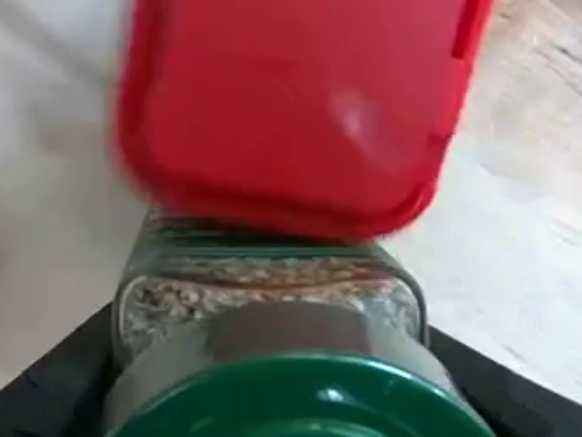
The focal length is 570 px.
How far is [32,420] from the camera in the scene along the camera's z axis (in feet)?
0.19

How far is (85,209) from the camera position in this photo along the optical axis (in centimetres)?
15.8

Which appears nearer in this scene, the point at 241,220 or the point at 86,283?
the point at 241,220

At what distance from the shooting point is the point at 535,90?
0.17 metres

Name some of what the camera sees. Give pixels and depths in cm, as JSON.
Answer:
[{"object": "red boxy spice container", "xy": [307, 69], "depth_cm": 7.7}, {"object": "green-lidded spice jar", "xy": [300, 436], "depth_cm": 5.7}]

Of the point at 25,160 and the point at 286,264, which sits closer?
the point at 286,264

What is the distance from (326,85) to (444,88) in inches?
0.63

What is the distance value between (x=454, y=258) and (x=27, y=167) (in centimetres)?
12.8

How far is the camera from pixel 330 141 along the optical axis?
8.0 centimetres

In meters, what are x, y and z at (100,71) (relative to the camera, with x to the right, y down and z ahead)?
(-0.052, -0.040, 0.150)

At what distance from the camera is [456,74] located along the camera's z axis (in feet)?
0.27

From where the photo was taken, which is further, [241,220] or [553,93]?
[553,93]

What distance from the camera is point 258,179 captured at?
0.08m

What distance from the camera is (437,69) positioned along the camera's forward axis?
0.263ft

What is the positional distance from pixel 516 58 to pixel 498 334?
8.2cm

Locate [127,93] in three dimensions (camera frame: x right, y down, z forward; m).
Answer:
(-0.023, -0.017, 0.076)

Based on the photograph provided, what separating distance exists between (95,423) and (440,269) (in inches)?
5.25

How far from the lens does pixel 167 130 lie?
76 mm
